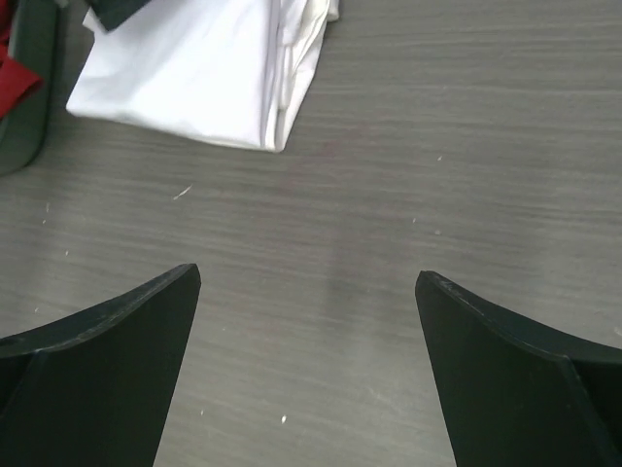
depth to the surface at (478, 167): 312 millimetres
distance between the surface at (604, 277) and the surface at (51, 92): 616 millimetres
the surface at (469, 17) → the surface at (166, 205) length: 340 millimetres
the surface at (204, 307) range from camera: 363 millimetres
